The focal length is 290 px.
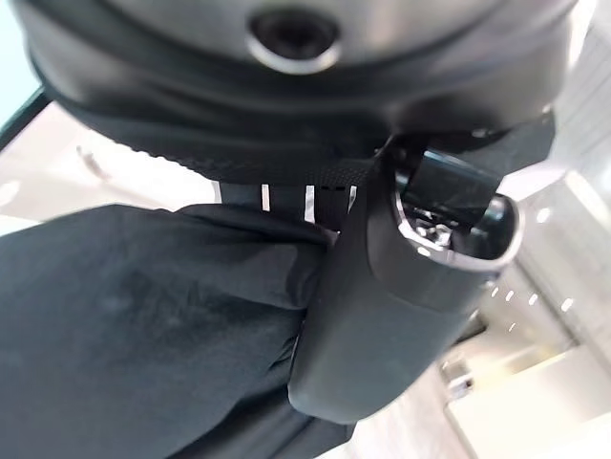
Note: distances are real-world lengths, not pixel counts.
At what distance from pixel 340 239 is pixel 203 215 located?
53 mm

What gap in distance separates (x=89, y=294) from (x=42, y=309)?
1.3 cm

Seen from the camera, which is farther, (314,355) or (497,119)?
(314,355)

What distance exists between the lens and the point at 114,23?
0.043 meters

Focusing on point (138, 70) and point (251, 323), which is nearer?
point (138, 70)

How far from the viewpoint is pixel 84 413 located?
85 millimetres

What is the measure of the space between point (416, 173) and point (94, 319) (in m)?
0.099

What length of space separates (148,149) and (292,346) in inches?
2.85

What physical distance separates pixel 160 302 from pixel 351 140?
75mm

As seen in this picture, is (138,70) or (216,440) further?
(216,440)

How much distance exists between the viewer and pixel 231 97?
0.173 feet

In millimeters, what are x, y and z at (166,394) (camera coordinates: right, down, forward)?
(-49, 49, 93)

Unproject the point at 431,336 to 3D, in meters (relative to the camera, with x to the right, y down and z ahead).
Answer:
(0.024, 0.020, 0.061)

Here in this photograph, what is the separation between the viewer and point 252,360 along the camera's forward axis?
0.321 ft

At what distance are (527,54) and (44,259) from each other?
0.420 ft

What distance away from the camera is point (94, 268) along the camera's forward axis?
88 mm

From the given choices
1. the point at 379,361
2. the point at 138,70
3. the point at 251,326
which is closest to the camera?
the point at 138,70

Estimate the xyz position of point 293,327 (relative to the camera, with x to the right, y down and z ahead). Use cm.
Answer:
(-0.9, 2.9, 9.8)

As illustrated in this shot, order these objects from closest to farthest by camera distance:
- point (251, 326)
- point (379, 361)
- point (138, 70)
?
point (138, 70)
point (379, 361)
point (251, 326)

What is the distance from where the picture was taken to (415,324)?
6.1 cm

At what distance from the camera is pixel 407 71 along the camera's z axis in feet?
0.161

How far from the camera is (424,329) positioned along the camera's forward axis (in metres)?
0.061

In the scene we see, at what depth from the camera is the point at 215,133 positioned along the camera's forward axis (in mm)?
61
